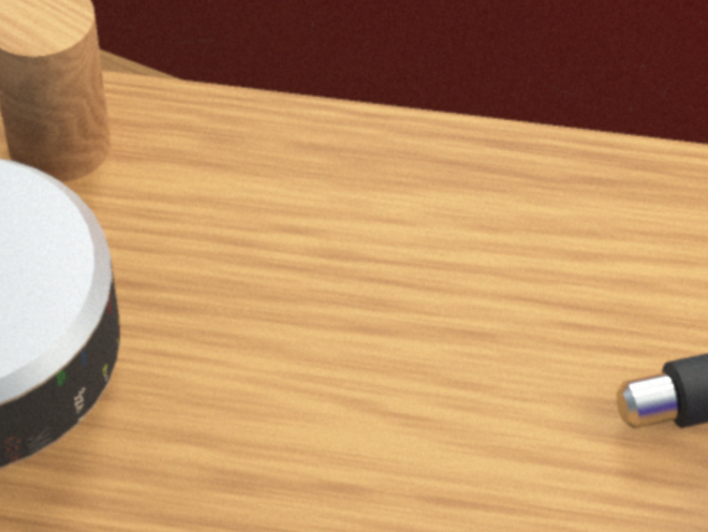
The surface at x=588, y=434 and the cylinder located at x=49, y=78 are 17 centimeters apart.
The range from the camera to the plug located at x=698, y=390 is 47 centimeters.
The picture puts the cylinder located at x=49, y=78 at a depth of 50 centimeters.
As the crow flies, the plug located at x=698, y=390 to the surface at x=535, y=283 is 6 centimeters.
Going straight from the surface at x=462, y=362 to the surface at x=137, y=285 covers 9 centimeters.
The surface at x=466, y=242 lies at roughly 52 centimeters from the camera.
